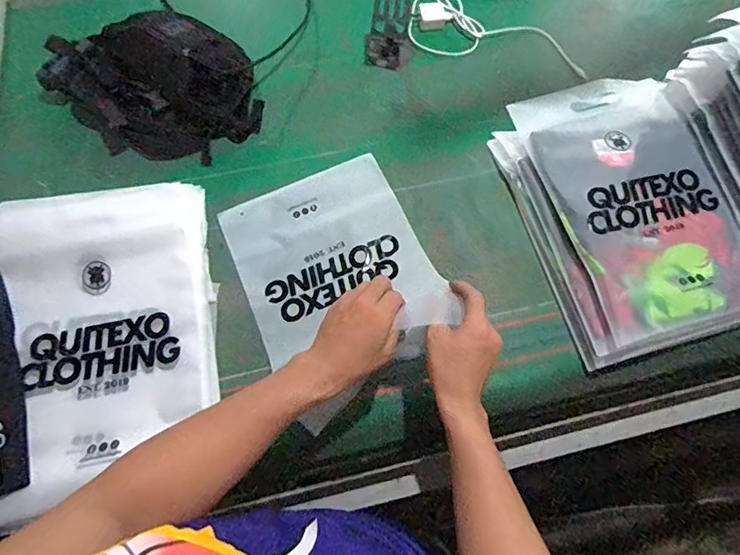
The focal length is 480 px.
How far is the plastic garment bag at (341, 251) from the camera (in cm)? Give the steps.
Edges: (335, 165), (412, 358)
Real span ≈ 27.2 cm
Span in the image = √((412 − 335)² + (358 − 165)²) = 208 px
Distance from the camera = focal length × real span / span in the image = 480 × 27.2 / 208 = 62.8 cm
